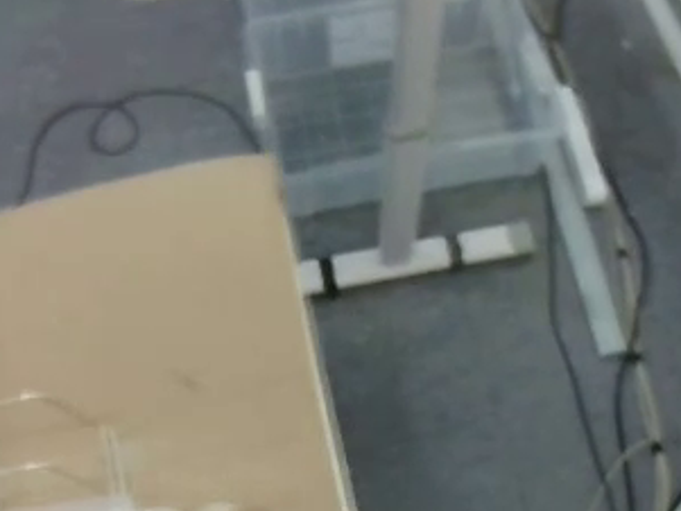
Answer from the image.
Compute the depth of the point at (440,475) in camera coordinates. The point at (440,475) has a depth from the camera of 51.6 inches.
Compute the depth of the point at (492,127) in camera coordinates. The point at (492,127) has a depth from the camera of 62.4 inches.
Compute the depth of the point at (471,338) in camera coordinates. The point at (471,338) has a depth from the camera of 55.5 inches.
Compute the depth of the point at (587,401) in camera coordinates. The point at (587,401) has a depth from the camera of 53.2 inches.
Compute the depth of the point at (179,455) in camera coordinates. The point at (179,455) has a depth from the camera of 17.6 inches.
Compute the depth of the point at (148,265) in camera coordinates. The point at (148,265) has a depth from the camera of 19.5 inches.
